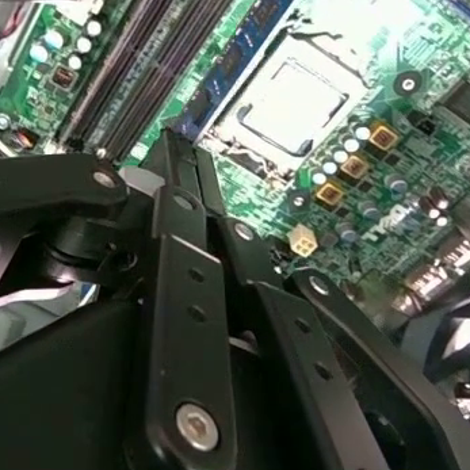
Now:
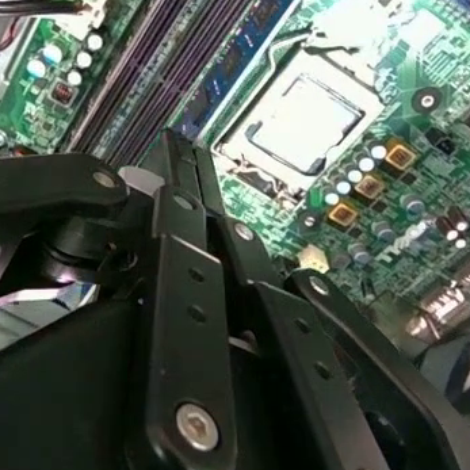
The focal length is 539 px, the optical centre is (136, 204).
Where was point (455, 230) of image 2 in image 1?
[437, 209]
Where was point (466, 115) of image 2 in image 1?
[445, 98]
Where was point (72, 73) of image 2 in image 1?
[72, 58]
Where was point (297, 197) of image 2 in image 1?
[286, 177]
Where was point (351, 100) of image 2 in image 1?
[336, 84]
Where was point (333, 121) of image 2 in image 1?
[320, 103]
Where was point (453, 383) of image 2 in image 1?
[432, 353]
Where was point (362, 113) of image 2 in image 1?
[346, 95]
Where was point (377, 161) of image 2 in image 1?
[361, 142]
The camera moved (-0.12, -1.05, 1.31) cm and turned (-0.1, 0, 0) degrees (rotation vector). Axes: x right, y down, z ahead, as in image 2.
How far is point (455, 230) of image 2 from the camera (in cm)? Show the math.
In image 1: (437, 209)
Lens distortion: small
With the camera's turn undone = (437, 209) rotated by (0.1, 0, 0) degrees = (437, 208)
Disparity in y = 208 − 230 = -22 px
Pixels from centre = 208 − 204 = 4 px
Depth = (focal length × move down − pixels from centre × move ahead) / disparity = (539 × (-1.05) − 4 × 1.31) / (-22) = (-565.95 − 5.24) / (-22) = -571.19 / (-22) = 26.0 cm
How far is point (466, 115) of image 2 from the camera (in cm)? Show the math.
In image 1: (445, 98)
Lens distortion: small
With the camera's turn undone = (445, 98) rotated by (0.1, 0, 0) degrees = (445, 97)
Disparity in x = 445 − 466 = -21 px
Pixels from centre = 445 − 136 = 309 px
Depth = (focal length × move right − pixels from centre × move ahead) / disparity = (539 × (-0.12) − 309 × 1.31) / (-21) = (-64.68 − 404.79) / (-21) = -469.47 / (-21) = 22.4 cm
